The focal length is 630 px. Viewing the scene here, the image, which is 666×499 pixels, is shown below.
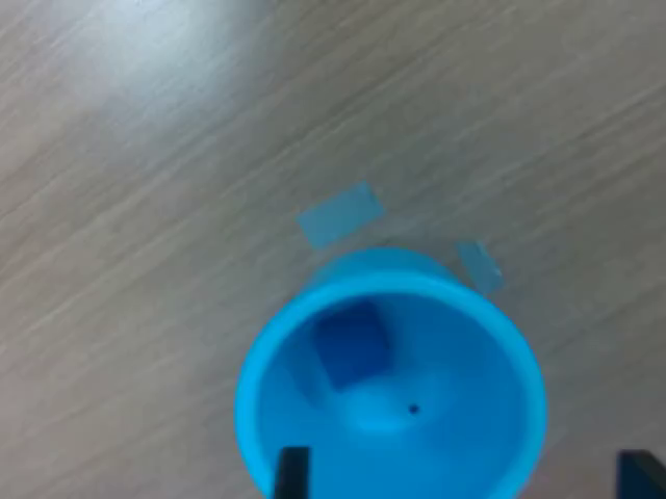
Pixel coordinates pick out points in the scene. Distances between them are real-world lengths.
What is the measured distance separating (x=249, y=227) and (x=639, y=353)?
17.3 cm

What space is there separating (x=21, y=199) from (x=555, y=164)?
21.7 cm

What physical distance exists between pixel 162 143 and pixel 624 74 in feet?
0.594

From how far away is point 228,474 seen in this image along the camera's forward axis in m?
0.295

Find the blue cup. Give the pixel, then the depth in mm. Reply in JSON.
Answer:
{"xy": [390, 385], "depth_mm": 275}

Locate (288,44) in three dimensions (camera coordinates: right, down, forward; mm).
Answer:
(-17, -80, 246)

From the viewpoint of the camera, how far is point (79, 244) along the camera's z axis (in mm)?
270

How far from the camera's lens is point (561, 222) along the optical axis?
0.850ft

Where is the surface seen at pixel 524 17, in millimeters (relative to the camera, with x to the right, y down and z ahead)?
(72, -88, 240)

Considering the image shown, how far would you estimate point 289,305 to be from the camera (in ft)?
0.651

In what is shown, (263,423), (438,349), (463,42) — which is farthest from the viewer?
(438,349)

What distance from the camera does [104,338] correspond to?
0.919 ft

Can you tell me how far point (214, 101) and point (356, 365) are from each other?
0.387ft

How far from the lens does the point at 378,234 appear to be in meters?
0.264

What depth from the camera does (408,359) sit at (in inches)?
10.72

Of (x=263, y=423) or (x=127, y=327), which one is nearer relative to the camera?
(x=263, y=423)

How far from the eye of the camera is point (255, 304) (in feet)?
0.897

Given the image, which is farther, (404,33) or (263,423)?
(404,33)
